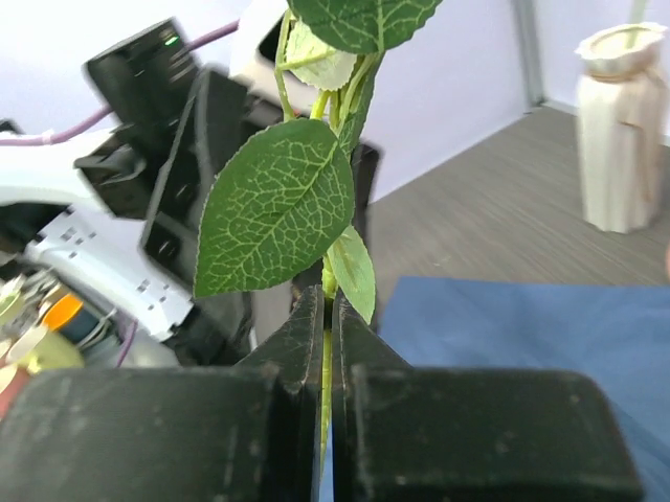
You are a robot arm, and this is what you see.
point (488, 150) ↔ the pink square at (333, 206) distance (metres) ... can't see any pink square
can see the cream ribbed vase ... yes
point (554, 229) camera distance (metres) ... 0.583
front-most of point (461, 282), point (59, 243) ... point (59, 243)
